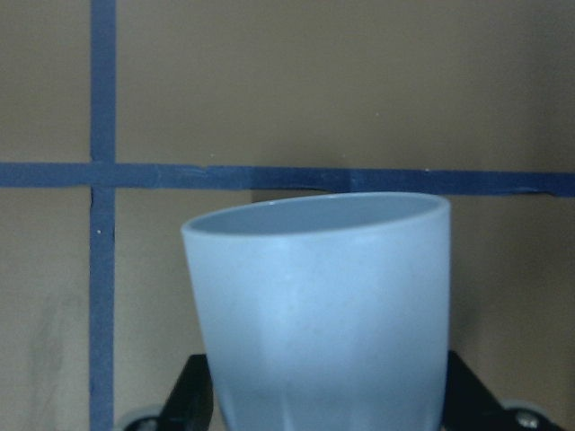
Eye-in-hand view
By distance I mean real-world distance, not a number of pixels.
distance from the point at (258,388) to the point at (137,95): 12.3 cm
the point at (160,382) distance from lens: 17.3 cm
closest to lens, the point at (168,76) or the point at (258,388): the point at (258,388)
viewer distance to the point at (401,39): 16.8 cm
the point at (236,224) camera distance: 16.7 cm
range to the point at (137,95): 16.8 cm
